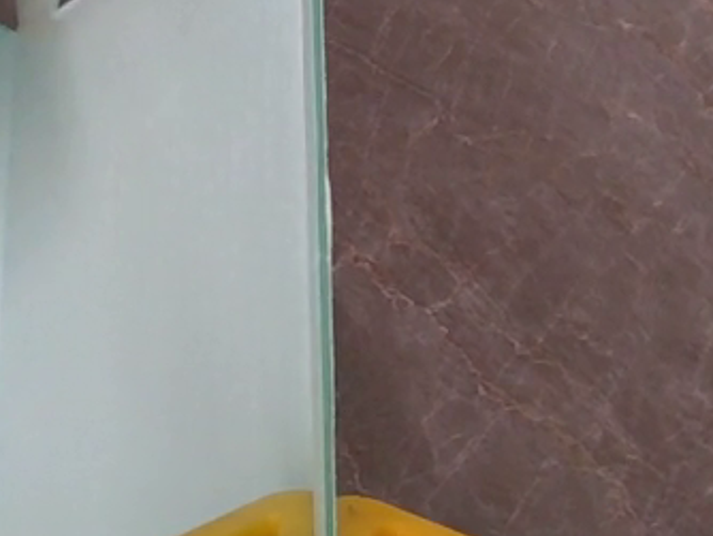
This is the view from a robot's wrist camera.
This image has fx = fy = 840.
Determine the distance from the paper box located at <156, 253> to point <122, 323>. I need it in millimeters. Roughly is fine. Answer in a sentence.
Going straight from the paper box located at <156, 253> to point <122, 323> covers 16 mm.
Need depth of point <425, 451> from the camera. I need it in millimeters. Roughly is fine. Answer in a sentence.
The scene depth at point <425, 451> is 260 mm.
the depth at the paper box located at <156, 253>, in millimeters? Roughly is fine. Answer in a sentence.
The picture puts the paper box located at <156, 253> at a depth of 152 mm.
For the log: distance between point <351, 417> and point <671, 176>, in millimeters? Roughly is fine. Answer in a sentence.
The direct distance between point <351, 417> and point <671, 176> works out to 155 mm.
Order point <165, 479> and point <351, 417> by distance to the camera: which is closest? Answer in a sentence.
Of point <165, 479> and point <351, 417>, nearest the camera position is point <165, 479>.
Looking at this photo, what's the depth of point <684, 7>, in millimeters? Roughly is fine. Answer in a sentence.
Measured from the camera, point <684, 7> is 335 mm away.
